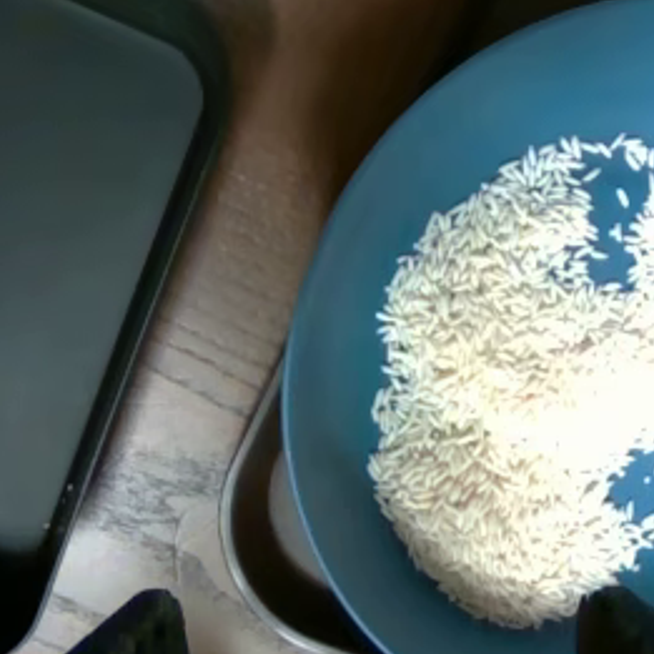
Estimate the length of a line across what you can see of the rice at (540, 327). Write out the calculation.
Real size ≈ 14.7 cm
Opposite edges: (521, 623), (553, 146)
Size in pixels = √((553 - 521)² + (623 - 146)²) = 478 px
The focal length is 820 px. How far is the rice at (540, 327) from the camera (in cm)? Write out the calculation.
Depth = focal length × real size / size in pixels = 820 × 14.7 / 478 = 25.2 cm
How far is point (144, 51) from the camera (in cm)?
22.5
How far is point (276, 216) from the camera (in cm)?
23.9
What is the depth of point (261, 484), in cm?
25.1
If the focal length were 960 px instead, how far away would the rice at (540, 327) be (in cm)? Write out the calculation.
Depth = focal length × real size / size in pixels = 960 × 14.7 / 478 = 29.5 cm
